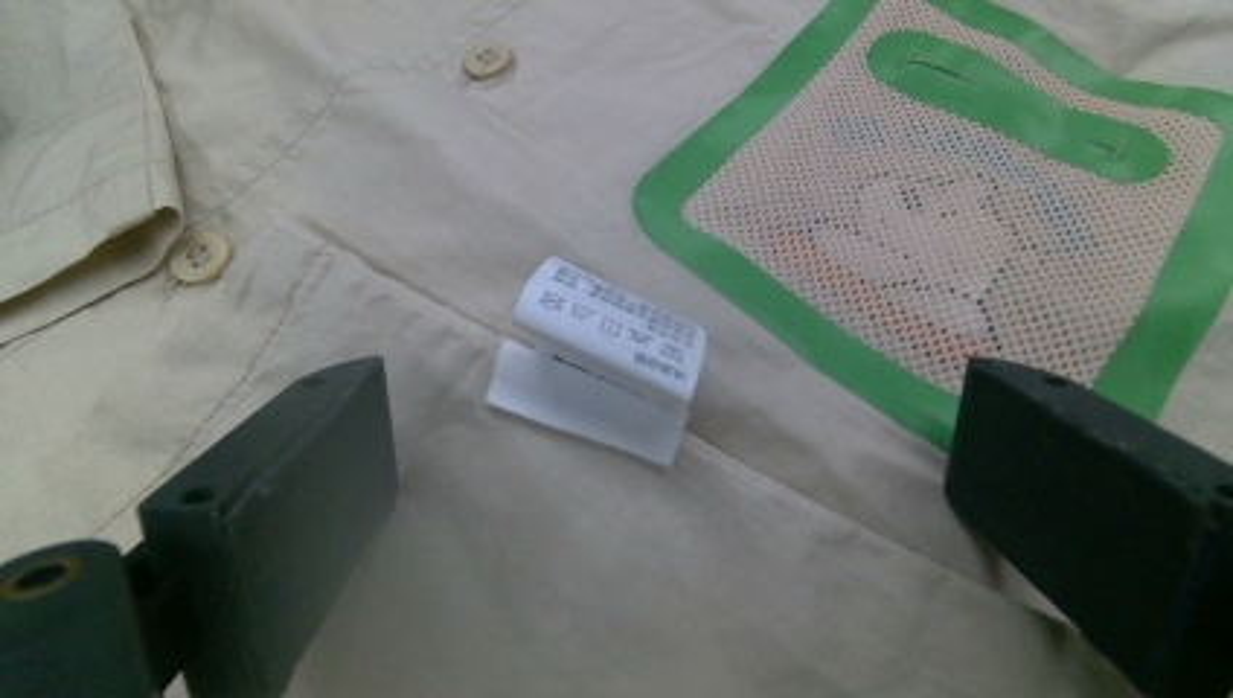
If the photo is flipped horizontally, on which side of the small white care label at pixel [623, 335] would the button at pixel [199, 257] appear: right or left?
right
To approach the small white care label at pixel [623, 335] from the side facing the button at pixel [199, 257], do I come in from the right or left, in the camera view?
left
